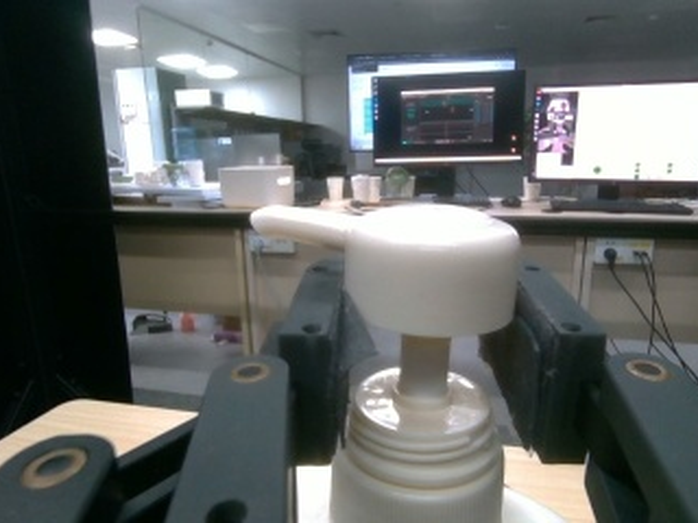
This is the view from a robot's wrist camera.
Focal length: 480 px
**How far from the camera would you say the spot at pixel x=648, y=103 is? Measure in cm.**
157

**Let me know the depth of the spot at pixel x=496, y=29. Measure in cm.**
426

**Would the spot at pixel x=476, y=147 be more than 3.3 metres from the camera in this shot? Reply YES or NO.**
NO

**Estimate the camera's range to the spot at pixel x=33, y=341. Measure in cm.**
138

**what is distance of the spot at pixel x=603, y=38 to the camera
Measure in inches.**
162

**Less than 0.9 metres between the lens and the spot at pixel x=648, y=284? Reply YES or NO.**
NO

